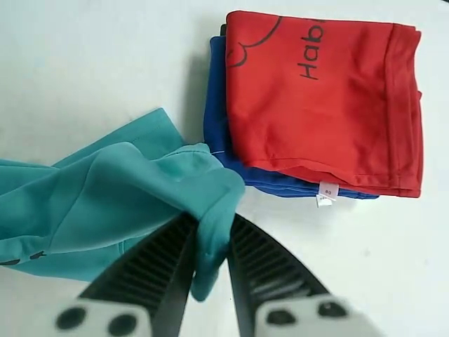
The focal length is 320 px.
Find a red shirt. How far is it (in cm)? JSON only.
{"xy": [323, 99], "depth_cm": 25.7}
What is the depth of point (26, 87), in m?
0.272
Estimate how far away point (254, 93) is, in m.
0.243
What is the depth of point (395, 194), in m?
0.252
